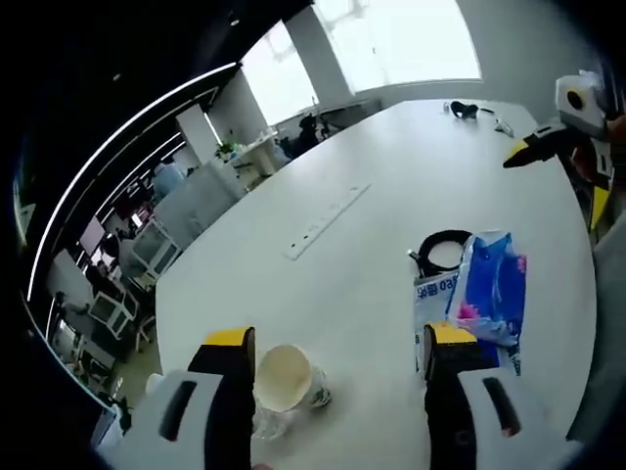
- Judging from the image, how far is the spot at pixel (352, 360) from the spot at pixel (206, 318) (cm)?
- 34.9 cm.
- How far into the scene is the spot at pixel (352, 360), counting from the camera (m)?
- 0.233 m.
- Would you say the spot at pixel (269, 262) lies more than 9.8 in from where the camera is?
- Yes.
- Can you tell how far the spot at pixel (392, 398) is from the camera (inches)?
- 7.1 in.
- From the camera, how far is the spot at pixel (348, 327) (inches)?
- 10.7 in.
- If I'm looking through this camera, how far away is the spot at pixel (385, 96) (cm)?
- 202.5 cm.
